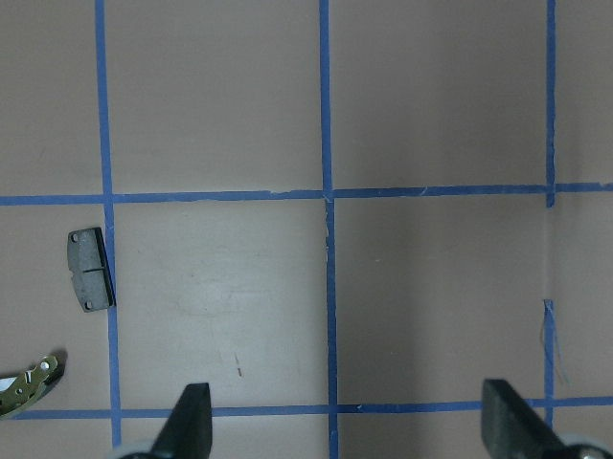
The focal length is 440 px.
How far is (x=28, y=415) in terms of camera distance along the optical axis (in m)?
0.493

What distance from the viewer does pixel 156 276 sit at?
0.487 meters

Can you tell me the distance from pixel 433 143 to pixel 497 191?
0.287ft

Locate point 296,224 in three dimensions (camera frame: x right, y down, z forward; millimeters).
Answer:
(-14, -8, 485)

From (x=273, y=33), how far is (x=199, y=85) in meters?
0.096

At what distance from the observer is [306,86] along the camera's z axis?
0.478 m

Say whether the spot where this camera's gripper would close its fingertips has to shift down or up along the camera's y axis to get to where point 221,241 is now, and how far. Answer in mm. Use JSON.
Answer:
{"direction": "up", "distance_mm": 46}

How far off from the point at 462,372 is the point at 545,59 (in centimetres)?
35.4

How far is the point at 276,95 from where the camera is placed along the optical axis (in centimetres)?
47.9

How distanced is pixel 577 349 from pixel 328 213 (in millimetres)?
316

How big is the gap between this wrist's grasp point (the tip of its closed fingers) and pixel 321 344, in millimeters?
338

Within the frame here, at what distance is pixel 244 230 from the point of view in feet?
1.592

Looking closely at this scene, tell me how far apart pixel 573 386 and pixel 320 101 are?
1.389ft

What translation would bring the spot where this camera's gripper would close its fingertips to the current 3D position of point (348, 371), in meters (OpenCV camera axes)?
(0.031, 0.098, 0.333)

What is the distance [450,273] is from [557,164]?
166 mm

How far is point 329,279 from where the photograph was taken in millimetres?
488

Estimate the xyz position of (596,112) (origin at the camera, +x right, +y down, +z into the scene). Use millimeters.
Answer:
(312, -130, 481)

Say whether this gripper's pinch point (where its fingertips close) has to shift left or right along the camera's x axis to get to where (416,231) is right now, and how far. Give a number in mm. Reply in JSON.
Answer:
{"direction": "right", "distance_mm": 105}

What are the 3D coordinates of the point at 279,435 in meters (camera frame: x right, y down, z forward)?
(-0.033, 0.228, 0.495)

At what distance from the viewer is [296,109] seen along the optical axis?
480 millimetres

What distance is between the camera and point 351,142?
481mm

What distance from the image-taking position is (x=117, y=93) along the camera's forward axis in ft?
1.567
